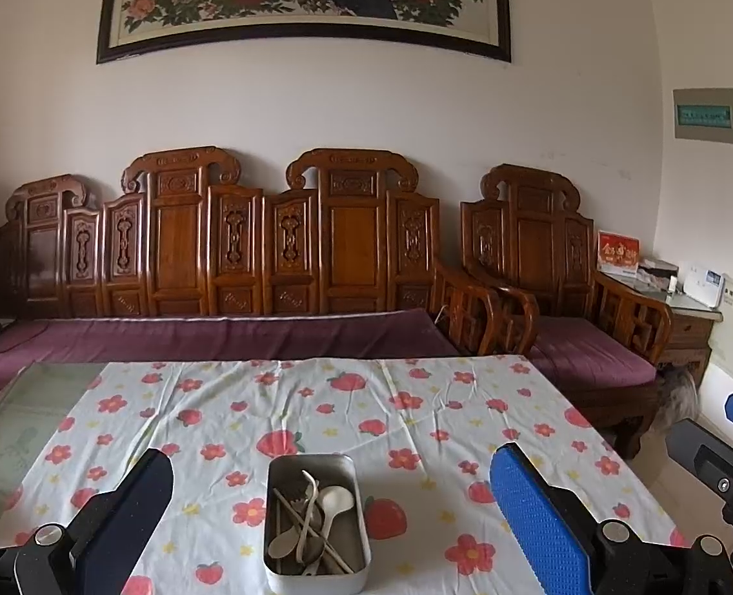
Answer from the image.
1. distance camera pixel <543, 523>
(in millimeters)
Around 78 mm
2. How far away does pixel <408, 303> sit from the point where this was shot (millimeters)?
Around 1603 mm
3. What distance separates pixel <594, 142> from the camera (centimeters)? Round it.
Around 163 cm
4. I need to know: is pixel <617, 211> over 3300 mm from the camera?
No
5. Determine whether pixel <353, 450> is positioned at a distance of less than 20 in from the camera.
No
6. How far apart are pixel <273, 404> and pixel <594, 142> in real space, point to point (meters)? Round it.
Around 1.88 m
